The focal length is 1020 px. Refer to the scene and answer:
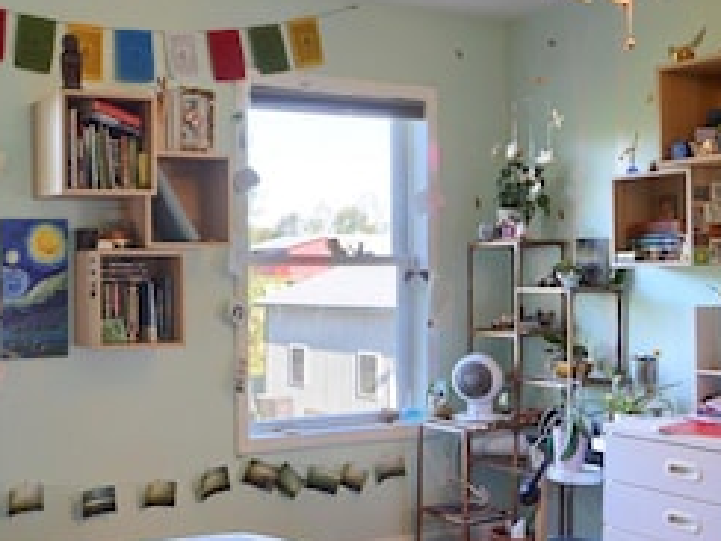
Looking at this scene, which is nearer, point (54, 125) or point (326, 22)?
point (54, 125)

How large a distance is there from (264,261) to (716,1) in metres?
1.91

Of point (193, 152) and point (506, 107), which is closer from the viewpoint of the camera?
point (193, 152)

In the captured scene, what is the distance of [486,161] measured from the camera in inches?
190

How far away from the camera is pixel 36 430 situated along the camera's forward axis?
3.53 meters

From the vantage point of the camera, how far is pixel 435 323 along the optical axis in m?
4.69

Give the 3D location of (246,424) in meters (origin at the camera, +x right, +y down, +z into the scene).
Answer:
(-0.46, 0.62, 4.08)

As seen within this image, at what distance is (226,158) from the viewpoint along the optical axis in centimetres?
384

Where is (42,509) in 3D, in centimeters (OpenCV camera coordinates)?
(-115, 87, 354)

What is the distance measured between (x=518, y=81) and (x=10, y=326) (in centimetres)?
259

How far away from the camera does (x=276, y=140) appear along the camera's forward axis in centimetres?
429

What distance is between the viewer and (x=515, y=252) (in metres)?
4.83

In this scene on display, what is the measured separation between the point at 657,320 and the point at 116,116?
2.25m

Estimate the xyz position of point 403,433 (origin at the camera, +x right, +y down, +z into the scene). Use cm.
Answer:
(17, 71, 457)

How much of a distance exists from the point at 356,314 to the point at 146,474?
124 centimetres

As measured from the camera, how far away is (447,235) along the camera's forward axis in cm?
473

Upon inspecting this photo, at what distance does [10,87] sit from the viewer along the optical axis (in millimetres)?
3486

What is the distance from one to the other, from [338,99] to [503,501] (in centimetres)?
195

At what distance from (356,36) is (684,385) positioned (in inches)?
74.0

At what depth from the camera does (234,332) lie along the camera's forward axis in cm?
406

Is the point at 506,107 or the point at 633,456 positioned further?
the point at 506,107
